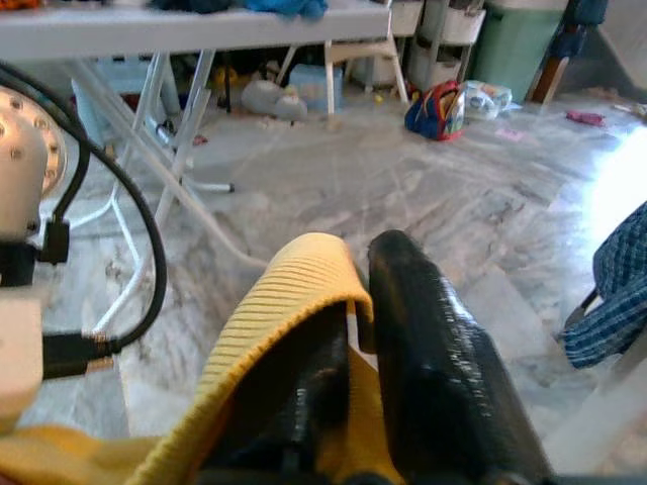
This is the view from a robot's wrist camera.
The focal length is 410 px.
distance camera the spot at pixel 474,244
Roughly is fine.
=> Its depth is about 136 cm.
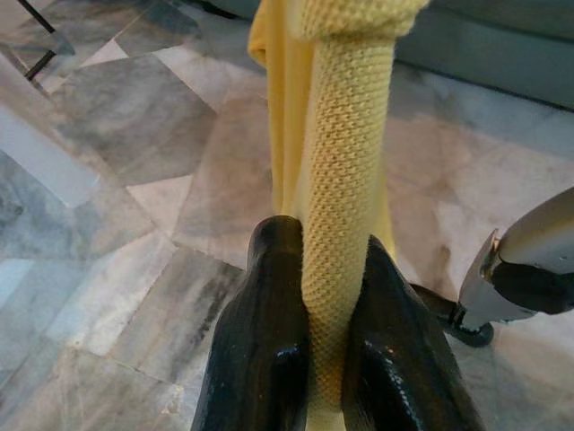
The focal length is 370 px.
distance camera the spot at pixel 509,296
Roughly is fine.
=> Its depth is about 44 cm.
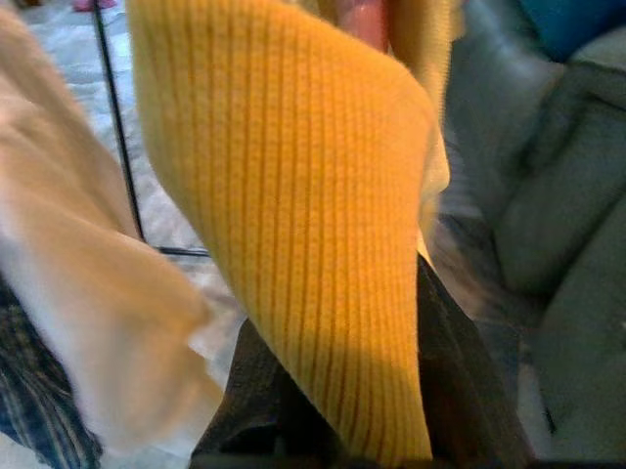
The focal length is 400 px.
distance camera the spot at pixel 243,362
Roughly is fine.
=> Its depth is about 6 cm.
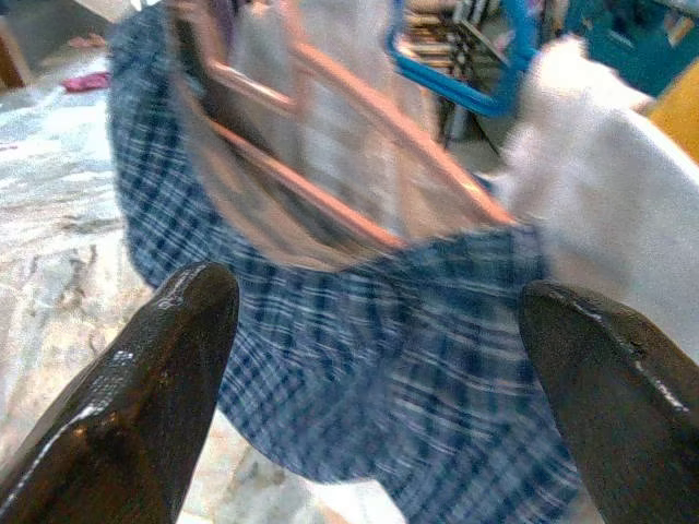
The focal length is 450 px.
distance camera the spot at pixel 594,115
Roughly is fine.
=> Its depth is about 16 cm.
